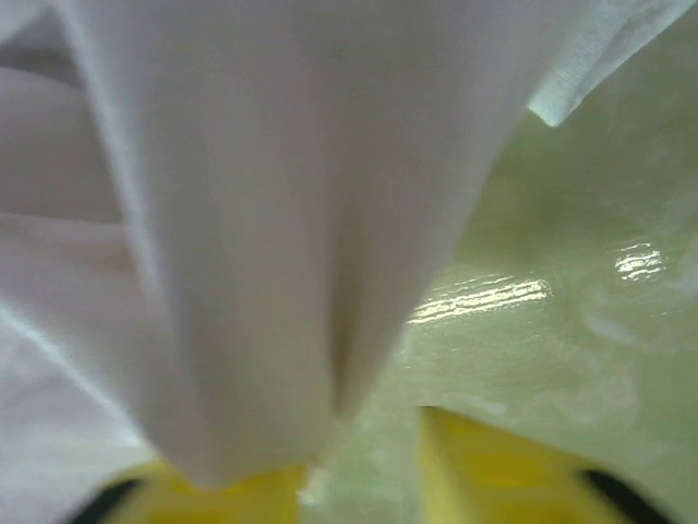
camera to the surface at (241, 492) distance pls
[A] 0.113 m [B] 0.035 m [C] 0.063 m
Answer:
[C] 0.063 m
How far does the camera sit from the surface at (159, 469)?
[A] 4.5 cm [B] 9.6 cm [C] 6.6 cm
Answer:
[C] 6.6 cm
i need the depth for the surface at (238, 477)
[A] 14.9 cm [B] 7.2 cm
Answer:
[B] 7.2 cm
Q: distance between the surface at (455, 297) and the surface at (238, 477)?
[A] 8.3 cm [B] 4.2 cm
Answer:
[A] 8.3 cm
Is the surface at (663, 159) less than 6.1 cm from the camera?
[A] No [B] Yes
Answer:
[A] No
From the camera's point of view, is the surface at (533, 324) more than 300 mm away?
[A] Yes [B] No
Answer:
[B] No
